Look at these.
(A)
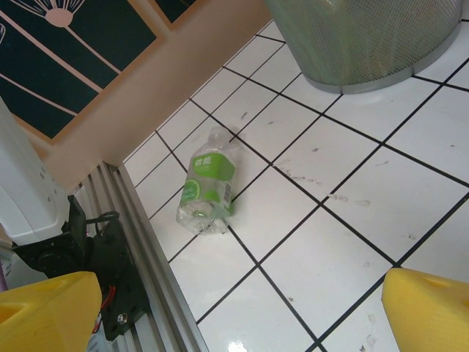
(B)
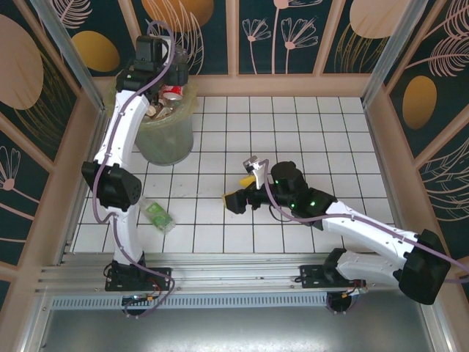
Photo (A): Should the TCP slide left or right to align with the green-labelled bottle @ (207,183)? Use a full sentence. Measured against the claw, the green-labelled bottle @ (207,183) lies left.
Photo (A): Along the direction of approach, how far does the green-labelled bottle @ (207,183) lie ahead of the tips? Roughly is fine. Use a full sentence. Projected onto the approach axis, the distance from the fingertips to the green-labelled bottle @ (207,183) comes to 26 cm.
